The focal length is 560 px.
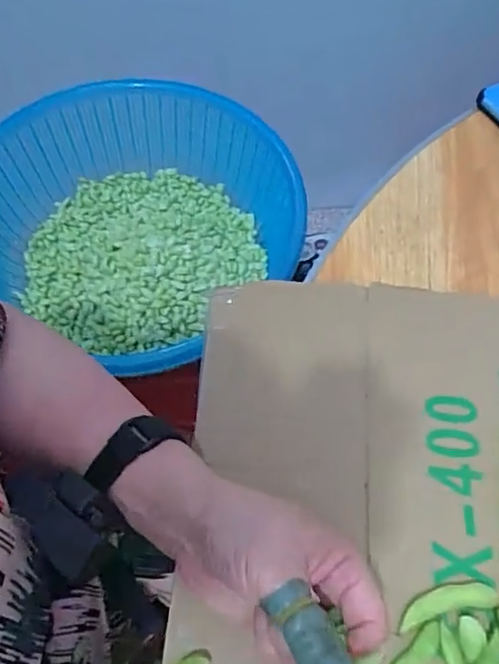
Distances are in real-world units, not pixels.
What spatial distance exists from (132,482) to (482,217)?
1.150 feet

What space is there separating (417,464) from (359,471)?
3.8 centimetres

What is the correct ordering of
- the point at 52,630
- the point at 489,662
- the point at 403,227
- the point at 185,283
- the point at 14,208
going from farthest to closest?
the point at 14,208, the point at 185,283, the point at 403,227, the point at 52,630, the point at 489,662

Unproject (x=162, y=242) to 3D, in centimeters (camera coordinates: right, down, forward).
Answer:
(-10.4, -10.7, 66.8)

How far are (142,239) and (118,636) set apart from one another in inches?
16.85

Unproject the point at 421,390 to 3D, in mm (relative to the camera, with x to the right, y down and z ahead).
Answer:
(118, 41, 388)

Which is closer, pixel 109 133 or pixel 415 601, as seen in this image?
pixel 415 601

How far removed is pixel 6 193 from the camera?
0.724m

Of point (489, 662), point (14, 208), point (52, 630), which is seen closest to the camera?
point (489, 662)

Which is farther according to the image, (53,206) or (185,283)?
(53,206)

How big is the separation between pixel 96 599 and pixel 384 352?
0.328 meters

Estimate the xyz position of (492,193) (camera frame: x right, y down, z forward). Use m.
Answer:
(0.206, -0.118, 0.486)

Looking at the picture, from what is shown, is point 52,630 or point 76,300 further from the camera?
point 76,300

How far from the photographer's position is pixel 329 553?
28.3 centimetres

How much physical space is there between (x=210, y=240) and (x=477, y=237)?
13.42 inches

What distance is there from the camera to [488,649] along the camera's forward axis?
12.18 inches

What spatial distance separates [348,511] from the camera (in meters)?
0.352

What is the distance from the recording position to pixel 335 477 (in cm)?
36.2

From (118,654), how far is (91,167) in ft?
1.944

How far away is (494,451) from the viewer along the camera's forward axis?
37.2 centimetres

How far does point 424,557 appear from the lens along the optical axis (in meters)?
0.340

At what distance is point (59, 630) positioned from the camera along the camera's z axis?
0.409m

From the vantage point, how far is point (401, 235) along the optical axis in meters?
0.456
